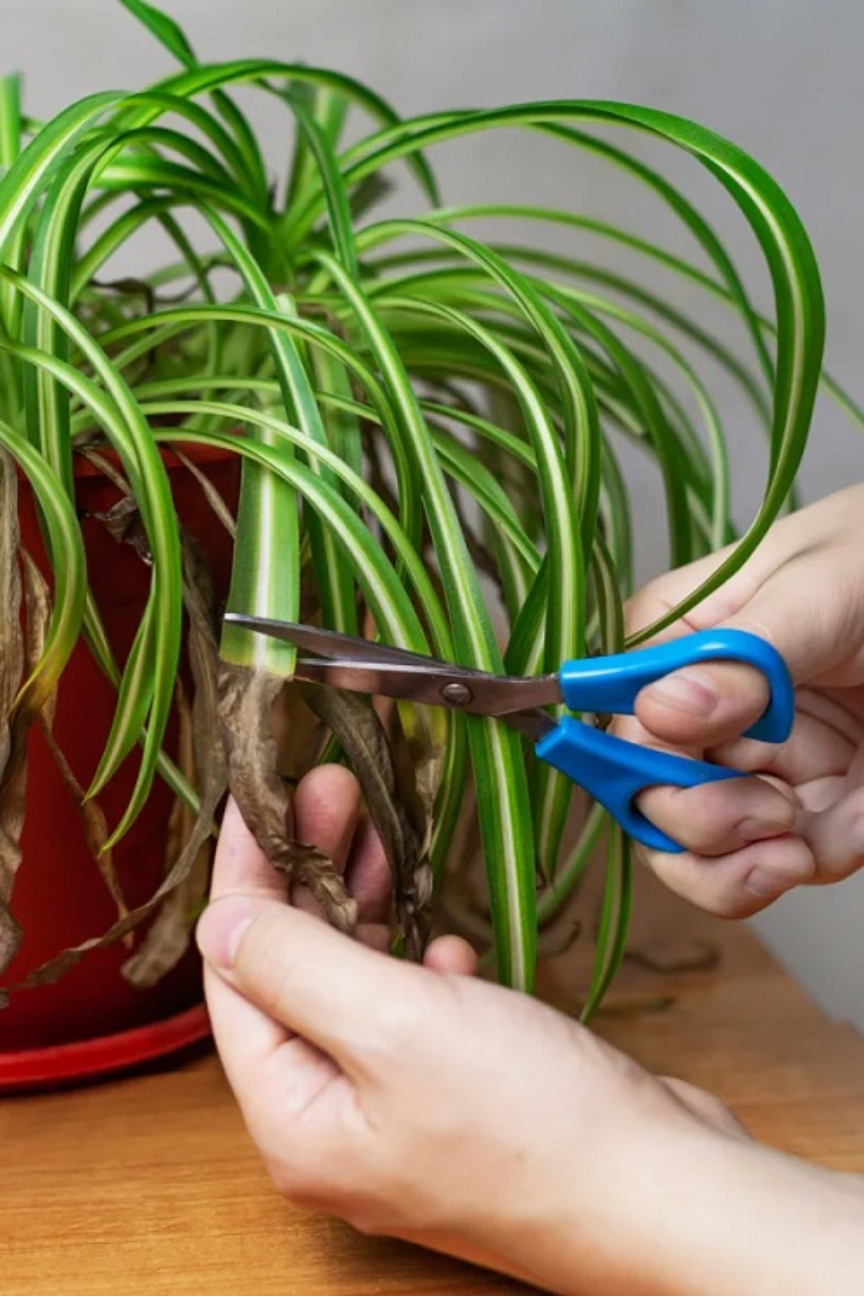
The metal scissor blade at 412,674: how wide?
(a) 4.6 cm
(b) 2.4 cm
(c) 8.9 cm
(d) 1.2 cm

d

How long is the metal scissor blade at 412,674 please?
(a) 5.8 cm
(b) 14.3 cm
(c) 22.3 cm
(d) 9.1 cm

d

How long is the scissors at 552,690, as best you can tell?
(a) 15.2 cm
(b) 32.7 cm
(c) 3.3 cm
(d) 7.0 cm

a

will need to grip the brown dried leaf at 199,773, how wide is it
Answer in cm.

1.4 cm

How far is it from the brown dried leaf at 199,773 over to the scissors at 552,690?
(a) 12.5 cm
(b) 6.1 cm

a

